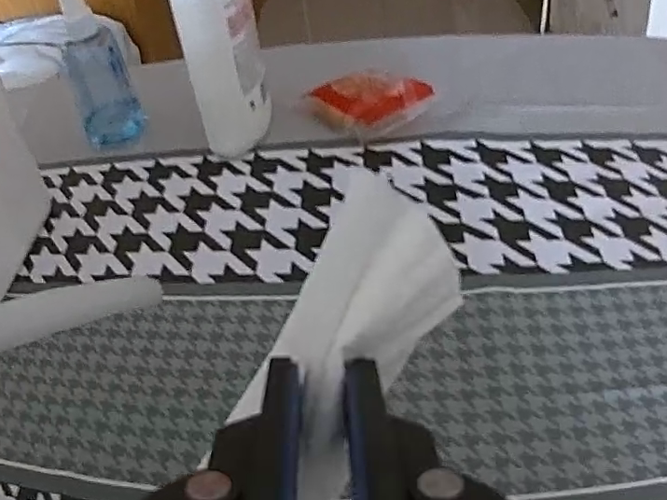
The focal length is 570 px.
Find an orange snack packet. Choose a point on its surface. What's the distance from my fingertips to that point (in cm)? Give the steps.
Where the fingertips would meet: at (325, 385), depth: about 12.9 cm
Orange snack packet: at (372, 95), depth: about 36.8 cm
Forward = object depth - fingertip depth = 36.8 - 12.9 = 23.9 cm
Right of the fingertips: about 3.3 cm
Down from the fingertips: about -12.3 cm
Total distance = sqrt(forward^2 + right^2 + down^2) = sqrt(23.9^2 + 3.3^2 + (-12.3)^2) = 27.1 cm
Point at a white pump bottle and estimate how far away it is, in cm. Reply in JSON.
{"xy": [218, 39], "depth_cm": 32.2}
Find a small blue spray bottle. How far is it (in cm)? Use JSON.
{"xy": [103, 76], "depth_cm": 37.9}
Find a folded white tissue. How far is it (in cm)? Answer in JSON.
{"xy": [376, 275], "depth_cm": 12.7}
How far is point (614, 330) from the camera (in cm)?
23.7
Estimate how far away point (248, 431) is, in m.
0.095
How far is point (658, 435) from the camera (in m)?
0.195
